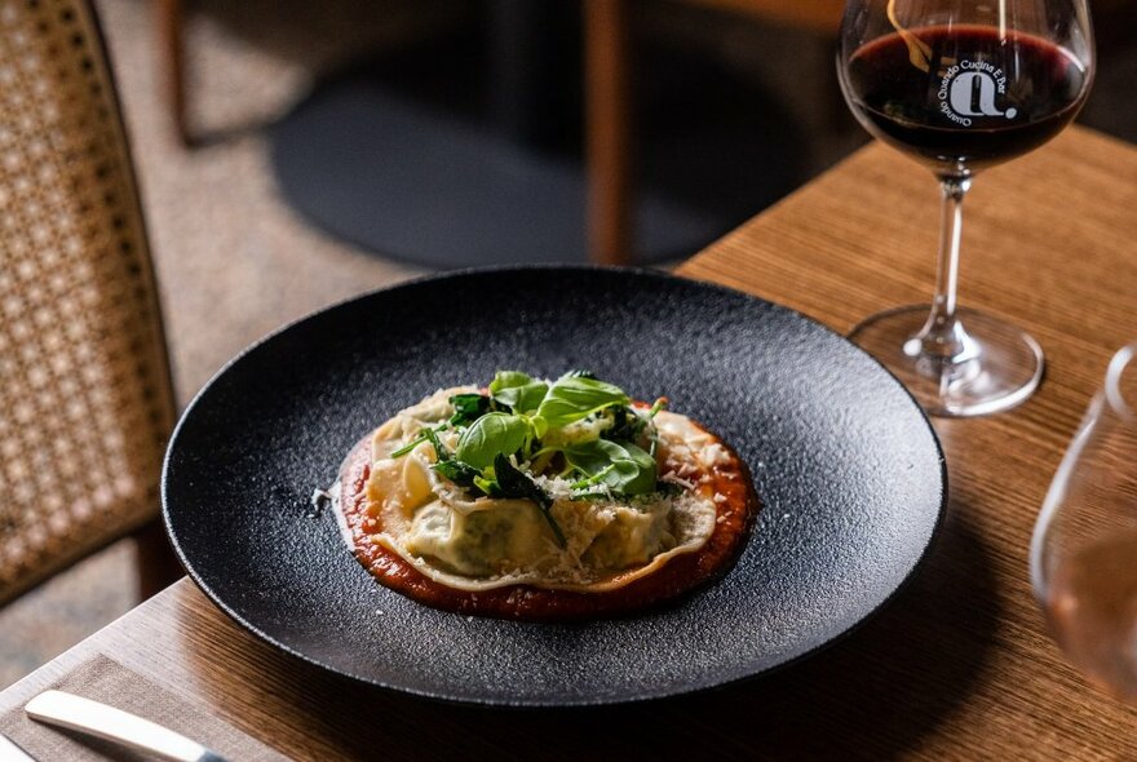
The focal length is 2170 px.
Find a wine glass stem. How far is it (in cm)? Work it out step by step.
Pixel: (943, 305)
Edges: (941, 367), (954, 178)
Size in pixels = sqrt((954 - 941)^2 + (367 - 178)^2) = 189 px
Actual size: about 7.9 cm
Depth = focal length * actual size / size in pixels = 2170 * 7.9 / 189 = 90.7 cm
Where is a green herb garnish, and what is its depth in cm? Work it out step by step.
Pixel: (548, 441)
Edges: (396, 451), (657, 441)
Size in pixels = sqrt((657 - 396)^2 + (451 - 441)^2) = 261 px
Actual size: about 9.3 cm
Depth = focal length * actual size / size in pixels = 2170 * 9.3 / 261 = 77.3 cm
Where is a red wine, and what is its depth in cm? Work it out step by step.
Pixel: (964, 92)
Edges: (848, 92), (1083, 94)
Size in pixels = sqrt((1083 - 848)^2 + (94 - 92)^2) = 235 px
Actual size: about 8.9 cm
Depth = focal length * actual size / size in pixels = 2170 * 8.9 / 235 = 82.2 cm
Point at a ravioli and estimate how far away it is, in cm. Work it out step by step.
Pixel: (542, 500)
Edges: (336, 496), (755, 504)
Size in pixels = sqrt((755 - 336)^2 + (504 - 496)^2) = 419 px
Actual size: about 14.7 cm
Depth = focal length * actual size / size in pixels = 2170 * 14.7 / 419 = 76.1 cm
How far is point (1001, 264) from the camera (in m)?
0.985
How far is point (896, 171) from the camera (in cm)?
106.8
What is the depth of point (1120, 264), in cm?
98.2
